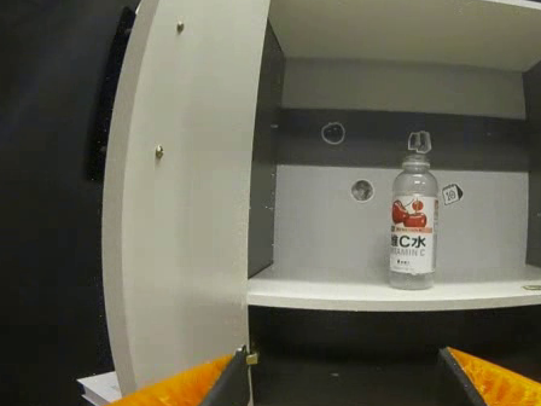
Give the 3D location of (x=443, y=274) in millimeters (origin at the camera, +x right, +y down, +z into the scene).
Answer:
(280, 139, 578)

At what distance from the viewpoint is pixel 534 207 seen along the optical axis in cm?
57.8

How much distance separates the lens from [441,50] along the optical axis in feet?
1.850

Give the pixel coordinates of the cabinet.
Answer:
(420, 291)

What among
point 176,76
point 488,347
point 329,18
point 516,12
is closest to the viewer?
point 176,76

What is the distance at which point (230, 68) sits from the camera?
34.1 centimetres

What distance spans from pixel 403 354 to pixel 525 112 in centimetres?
57.7

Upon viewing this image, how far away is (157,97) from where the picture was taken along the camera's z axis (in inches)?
8.76

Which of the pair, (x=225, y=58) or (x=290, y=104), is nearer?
(x=225, y=58)

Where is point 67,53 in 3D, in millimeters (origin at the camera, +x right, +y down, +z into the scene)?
(-547, -415, 830)

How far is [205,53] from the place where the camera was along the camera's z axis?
0.283 m

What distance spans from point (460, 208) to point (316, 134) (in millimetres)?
303

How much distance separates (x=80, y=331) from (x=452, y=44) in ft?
3.732

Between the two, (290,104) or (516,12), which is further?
(290,104)

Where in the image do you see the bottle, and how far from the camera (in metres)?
[413,222], 0.445 metres

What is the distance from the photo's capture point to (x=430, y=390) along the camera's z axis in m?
0.477

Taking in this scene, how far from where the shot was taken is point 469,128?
62.3 centimetres

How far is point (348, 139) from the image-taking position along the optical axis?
0.665 metres

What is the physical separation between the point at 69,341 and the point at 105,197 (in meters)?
0.901
